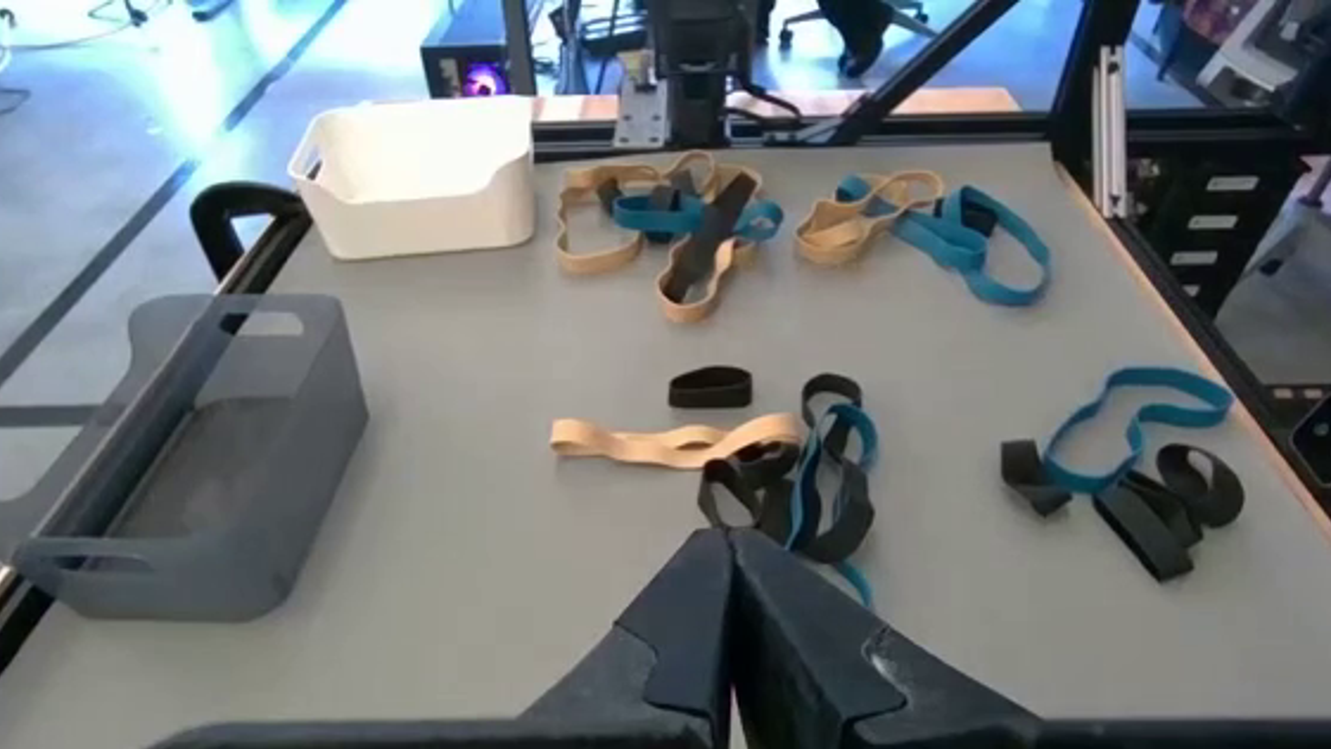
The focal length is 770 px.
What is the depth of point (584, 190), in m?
0.69
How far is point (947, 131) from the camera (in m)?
0.78
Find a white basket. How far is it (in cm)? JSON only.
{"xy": [406, 169], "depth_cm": 73.8}
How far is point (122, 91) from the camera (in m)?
3.27
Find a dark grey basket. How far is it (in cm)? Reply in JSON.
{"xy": [143, 513], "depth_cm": 45.5}
